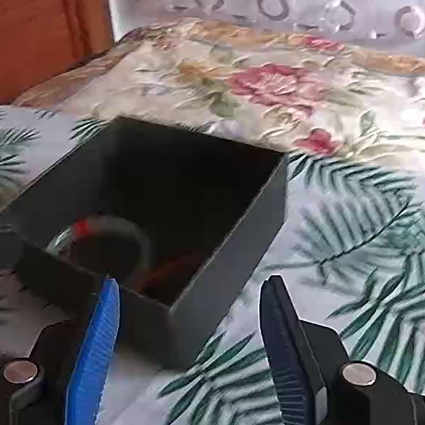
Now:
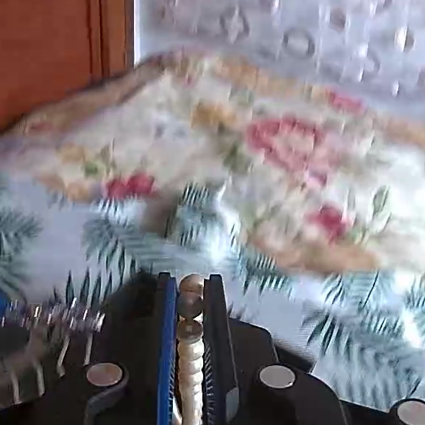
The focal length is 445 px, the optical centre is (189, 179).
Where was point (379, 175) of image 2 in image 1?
[363, 101]
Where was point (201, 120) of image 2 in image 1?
[184, 77]
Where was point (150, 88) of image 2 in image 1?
[132, 56]
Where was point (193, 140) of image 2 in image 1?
[179, 94]
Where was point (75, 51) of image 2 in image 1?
[57, 35]
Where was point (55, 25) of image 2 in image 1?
[34, 11]
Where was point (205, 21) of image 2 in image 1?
out of view
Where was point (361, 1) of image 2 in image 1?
out of view
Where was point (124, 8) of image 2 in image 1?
out of view
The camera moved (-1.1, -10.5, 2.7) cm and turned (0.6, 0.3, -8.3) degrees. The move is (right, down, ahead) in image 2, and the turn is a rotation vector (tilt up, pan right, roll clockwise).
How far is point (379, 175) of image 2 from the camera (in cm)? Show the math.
Match in image 1: (363, 101)
Lens distortion: too large to triangulate
Depth: about 98.8 cm
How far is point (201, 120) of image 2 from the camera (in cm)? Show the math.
Match in image 1: (184, 77)
Lens distortion: small
With the camera's turn undone = (184, 77) rotated by (-0.6, -0.3, 8.3) degrees = (196, 82)
Disparity in y = 82 - 120 = -38 px
Pixels from centre = 82 - 179 = -97 px
Depth = (focal length * move down - pixels from centre * move ahead) / disparity = (445 * (-10.5) - (-97) * 2.7) / (-38) = (-4672.5 - (-261.9)) / (-38) = -4410.6 / (-38) = 116.1 cm
